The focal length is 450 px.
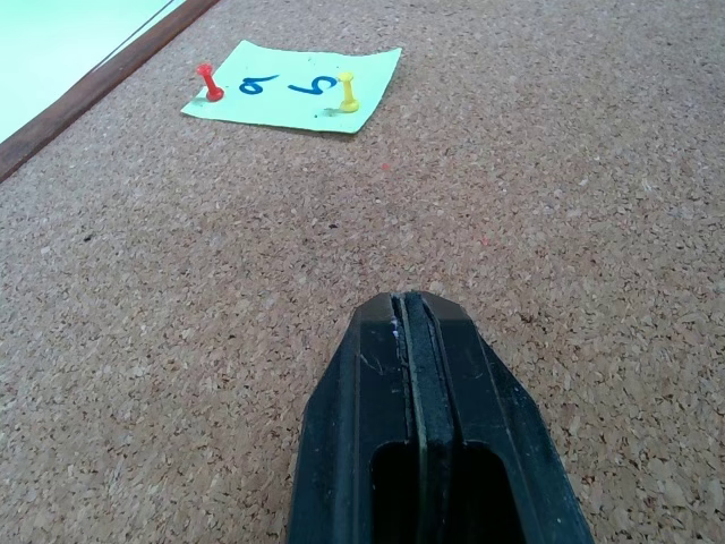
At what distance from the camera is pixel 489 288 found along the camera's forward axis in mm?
113

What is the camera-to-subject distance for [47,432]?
103mm

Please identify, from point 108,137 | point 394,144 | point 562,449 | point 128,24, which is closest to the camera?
point 562,449

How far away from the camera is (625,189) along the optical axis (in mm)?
128

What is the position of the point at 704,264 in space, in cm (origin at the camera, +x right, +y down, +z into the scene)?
(8.5, -0.3, 11.0)

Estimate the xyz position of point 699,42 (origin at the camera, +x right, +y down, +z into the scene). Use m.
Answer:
(0.130, -0.090, 0.171)

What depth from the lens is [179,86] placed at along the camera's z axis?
0.197 m

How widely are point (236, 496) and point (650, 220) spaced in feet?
0.407

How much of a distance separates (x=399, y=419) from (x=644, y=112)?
0.146 meters

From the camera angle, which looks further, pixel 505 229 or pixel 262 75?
pixel 262 75

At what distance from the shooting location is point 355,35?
0.207 meters

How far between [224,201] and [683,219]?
135mm

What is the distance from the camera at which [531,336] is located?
0.104 m

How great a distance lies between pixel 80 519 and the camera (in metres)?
0.090

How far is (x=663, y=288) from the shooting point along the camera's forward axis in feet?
0.351

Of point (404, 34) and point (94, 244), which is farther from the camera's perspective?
point (404, 34)

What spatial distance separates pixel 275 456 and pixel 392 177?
9.0 cm
